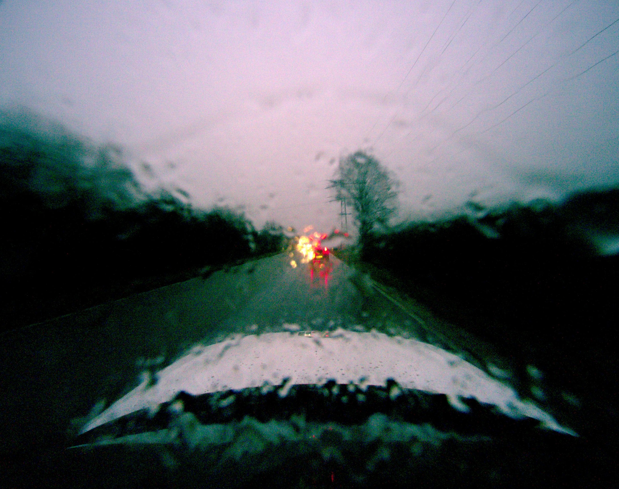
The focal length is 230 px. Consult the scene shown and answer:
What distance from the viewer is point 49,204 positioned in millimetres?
9161

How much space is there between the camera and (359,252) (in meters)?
26.5

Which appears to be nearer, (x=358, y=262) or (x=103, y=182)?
(x=103, y=182)

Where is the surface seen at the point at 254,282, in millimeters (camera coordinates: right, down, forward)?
(-2405, 1571, 9355)

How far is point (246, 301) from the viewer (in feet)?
21.1

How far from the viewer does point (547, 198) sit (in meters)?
4.89

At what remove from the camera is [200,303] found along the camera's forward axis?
6.09 meters

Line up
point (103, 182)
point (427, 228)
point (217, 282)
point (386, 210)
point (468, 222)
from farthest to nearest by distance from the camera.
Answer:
1. point (386, 210)
2. point (103, 182)
3. point (427, 228)
4. point (217, 282)
5. point (468, 222)

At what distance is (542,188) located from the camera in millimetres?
5236

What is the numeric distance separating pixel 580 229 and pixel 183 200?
859 inches

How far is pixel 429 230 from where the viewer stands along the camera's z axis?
342 inches

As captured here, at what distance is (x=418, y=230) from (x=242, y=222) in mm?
24779

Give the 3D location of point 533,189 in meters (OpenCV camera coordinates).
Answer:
(4.88, -1.17, 5.15)

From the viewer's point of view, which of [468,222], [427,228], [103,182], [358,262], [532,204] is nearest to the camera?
[532,204]

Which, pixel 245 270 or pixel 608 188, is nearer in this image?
pixel 608 188

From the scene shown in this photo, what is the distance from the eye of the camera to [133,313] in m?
5.40

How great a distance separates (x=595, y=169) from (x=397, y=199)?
20.7m

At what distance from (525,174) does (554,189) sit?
0.64m

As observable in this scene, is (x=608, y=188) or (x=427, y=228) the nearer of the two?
(x=608, y=188)

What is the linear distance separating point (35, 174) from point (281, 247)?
36.0 m

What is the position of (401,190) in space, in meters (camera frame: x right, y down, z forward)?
(8.94, -5.35, 23.75)

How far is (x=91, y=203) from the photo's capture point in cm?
1124

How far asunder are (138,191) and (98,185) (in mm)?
1982
